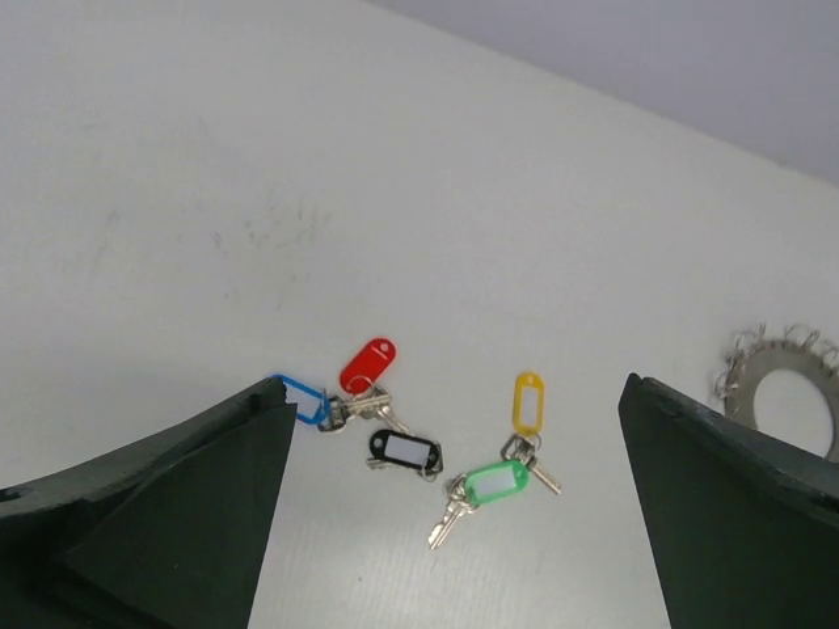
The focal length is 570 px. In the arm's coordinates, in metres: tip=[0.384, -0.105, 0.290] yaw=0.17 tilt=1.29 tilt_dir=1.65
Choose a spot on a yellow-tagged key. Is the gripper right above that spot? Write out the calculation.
Yellow-tagged key: at (528, 383)
Where the gripper would land: (359, 492)
Gap right in the picture ≈ 0.120 m
Gap up in the picture ≈ 0.082 m
Picture right, in the arm's axes = (cos(yaw), sin(yaw)) = (cos(0.17), sin(0.17)) = (0.986, 0.169)
Picture up, in the arm's axes = (-sin(yaw), cos(yaw)) = (-0.169, 0.986)
Move = gap right * picture right + gap up * picture up = 0.120 * (0.986, 0.169) + 0.082 * (-0.169, 0.986) = (0.104, 0.101) m
New position = tip + move = (0.384, -0.105) + (0.104, 0.101) = (0.488, -0.004) m
Distance to move = sqrt(0.104^2 + 0.101^2) = 0.145 m
Lined up (within 0.02 m)? 0.145 >= 0.02, so no
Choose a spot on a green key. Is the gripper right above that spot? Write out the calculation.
Green key: at (494, 481)
Where the gripper would land: (359, 492)
Gap right in the picture ≈ 0.093 m
Gap up in the picture ≈ 0.009 m
Picture right, in the arm's axes = (cos(yaw), sin(yaw)) = (cos(0.17), sin(0.17)) = (0.986, 0.169)
Picture up, in the arm's axes = (-sin(yaw), cos(yaw)) = (-0.169, 0.986)
Move = gap right * picture right + gap up * picture up = 0.093 * (0.986, 0.169) + 0.009 * (-0.169, 0.986) = (0.090, 0.025) m
New position = tip + move = (0.384, -0.105) + (0.090, 0.025) = (0.474, -0.080) m
Distance to move = sqrt(0.090^2 + 0.025^2) = 0.093 m
Lined up (within 0.02 m)? 0.093 >= 0.02, so no
